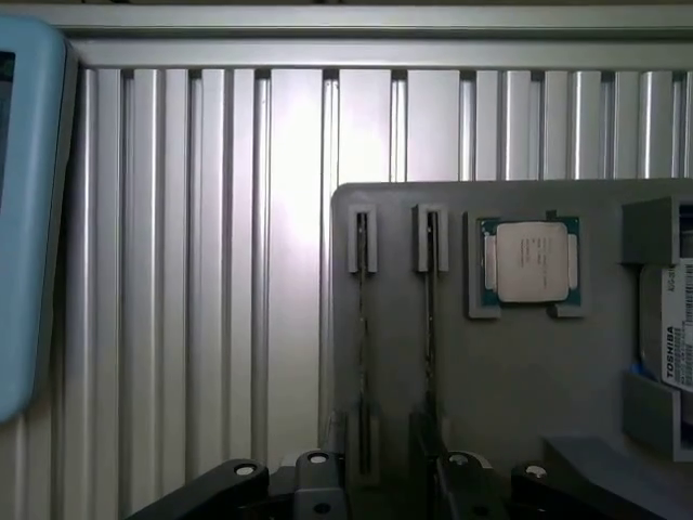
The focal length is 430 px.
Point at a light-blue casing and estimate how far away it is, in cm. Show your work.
Position in the image: (44, 86)
Edge pixels: (38, 21), (38, 390)
Span in the image = 390 - 21 = 369 px
Actual span ~ 19.4 cm
Depth = focal length * actual span / span in the image = 430 * 19.4 / 369 = 22.6 cm
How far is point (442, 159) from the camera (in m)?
0.246
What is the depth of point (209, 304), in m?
0.250
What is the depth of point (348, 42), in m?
0.248
